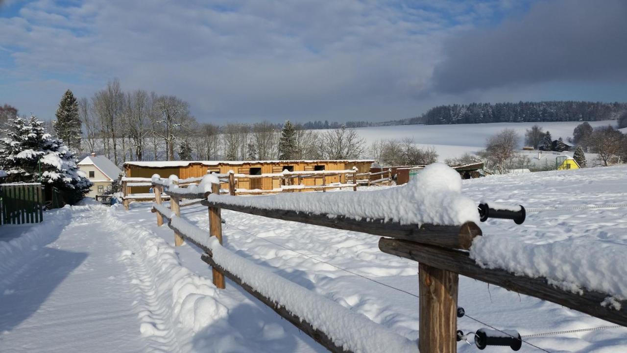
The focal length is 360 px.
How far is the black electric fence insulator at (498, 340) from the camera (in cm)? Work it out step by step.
Edge pixels: (474, 338), (522, 340)
True size ≈ 18.4 cm
Size in the image = √((522 - 474)² + (340 - 338)²) = 48 px
Depth = focal length · true size / size in the image = 360 · 18.4 / 48 = 138.0 cm
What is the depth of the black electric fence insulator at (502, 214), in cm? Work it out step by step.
Edge pixels: (478, 211), (526, 215)
True size ≈ 19.5 cm
Size in the image = √((526 - 478)² + (215 - 211)²) = 48 px
Depth = focal length · true size / size in the image = 360 · 19.5 / 48 = 146.2 cm
